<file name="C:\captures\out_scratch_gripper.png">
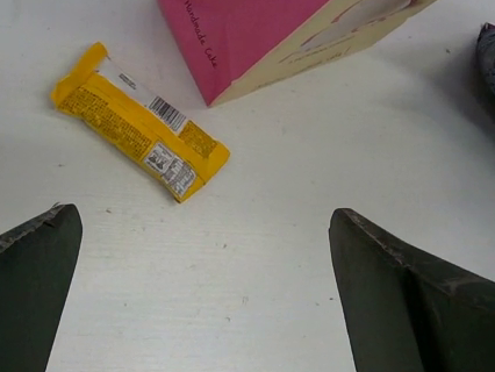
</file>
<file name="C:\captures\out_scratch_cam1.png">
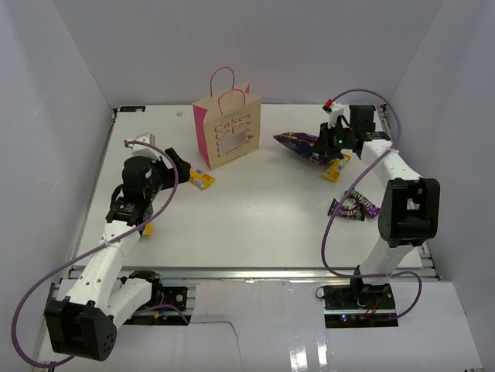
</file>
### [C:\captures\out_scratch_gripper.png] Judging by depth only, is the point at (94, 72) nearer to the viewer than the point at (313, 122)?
Yes.

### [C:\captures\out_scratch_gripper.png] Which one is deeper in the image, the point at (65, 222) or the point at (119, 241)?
The more distant is the point at (119, 241).

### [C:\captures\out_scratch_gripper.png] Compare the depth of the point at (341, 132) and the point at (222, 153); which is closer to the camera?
The point at (222, 153) is the nearer one.

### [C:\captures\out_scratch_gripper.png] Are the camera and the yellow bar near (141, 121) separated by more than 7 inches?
Yes.

